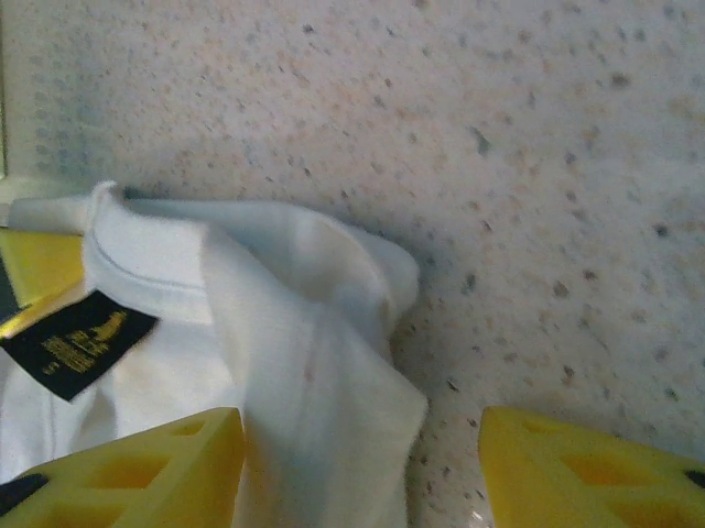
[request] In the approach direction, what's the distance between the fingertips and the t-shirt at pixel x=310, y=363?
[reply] Roughly 8 millimeters
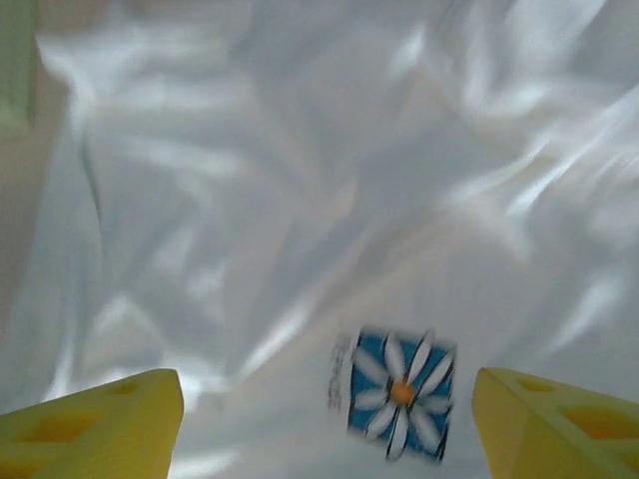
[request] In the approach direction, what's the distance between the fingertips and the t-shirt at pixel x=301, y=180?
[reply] Roughly 245 millimeters
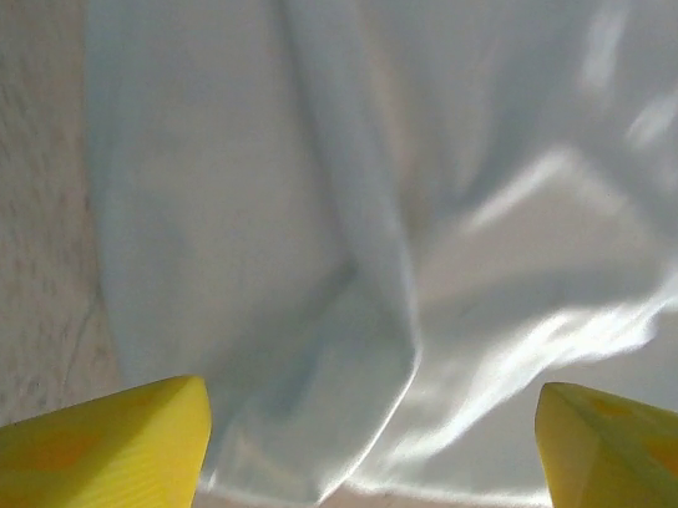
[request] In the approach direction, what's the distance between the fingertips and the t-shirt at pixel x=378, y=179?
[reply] Roughly 124 millimeters
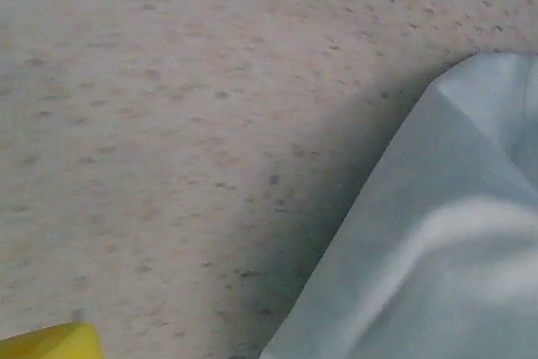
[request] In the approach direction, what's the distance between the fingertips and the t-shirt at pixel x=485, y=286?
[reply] Roughly 80 millimeters
